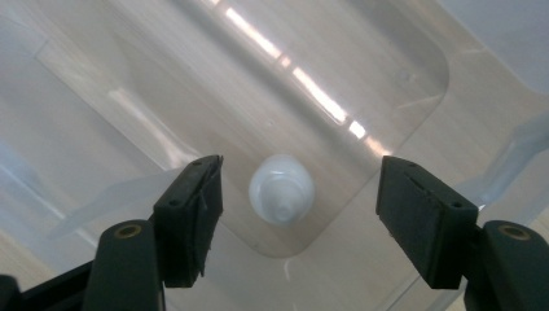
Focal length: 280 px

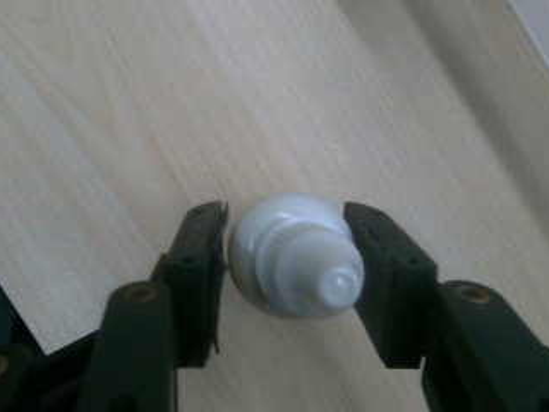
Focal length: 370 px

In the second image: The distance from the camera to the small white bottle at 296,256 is 7.4 centimeters.
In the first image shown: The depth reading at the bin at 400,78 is 17.8 centimeters.
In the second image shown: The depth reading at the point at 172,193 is 13.2 centimeters.
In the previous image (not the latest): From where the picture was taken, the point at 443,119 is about 18.0 centimeters away.
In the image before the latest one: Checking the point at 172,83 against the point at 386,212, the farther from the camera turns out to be the point at 172,83.
